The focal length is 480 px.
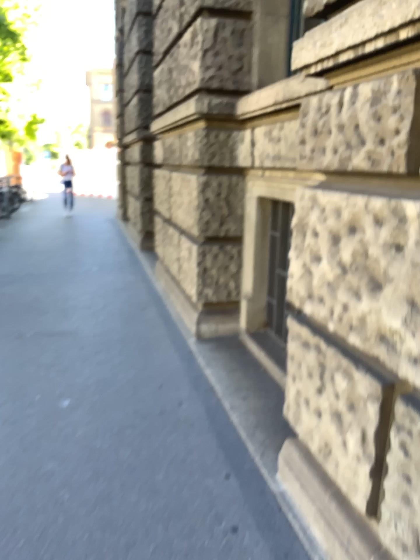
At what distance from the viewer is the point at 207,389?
2928 mm

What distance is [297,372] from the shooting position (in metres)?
1.81

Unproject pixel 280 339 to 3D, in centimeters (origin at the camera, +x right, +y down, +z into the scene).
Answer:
(48, 42, 330)

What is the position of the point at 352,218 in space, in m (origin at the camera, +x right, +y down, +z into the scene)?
(0.42, -0.18, 1.40)

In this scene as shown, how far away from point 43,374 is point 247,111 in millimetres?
2158

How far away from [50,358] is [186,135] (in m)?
2.00

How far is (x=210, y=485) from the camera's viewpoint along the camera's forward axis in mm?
2055

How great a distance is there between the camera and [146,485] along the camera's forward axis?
2061mm

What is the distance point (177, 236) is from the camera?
416 cm

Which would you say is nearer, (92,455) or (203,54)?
(92,455)

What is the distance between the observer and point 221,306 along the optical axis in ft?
12.1

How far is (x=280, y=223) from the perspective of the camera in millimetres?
3273

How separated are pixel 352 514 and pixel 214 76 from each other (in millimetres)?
2770

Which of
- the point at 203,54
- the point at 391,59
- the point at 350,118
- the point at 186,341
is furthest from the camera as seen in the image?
the point at 186,341

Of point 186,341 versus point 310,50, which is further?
point 186,341

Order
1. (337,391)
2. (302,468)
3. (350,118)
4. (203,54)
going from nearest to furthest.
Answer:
(350,118) → (337,391) → (302,468) → (203,54)

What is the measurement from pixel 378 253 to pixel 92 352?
2657 millimetres

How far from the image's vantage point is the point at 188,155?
3.81 metres

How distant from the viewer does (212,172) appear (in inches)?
134

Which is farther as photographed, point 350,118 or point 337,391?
point 337,391

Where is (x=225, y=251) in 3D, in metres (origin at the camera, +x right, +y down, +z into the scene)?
(0.11, -0.20, 3.58)

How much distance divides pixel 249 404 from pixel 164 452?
612 mm

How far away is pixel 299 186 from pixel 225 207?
1049 mm
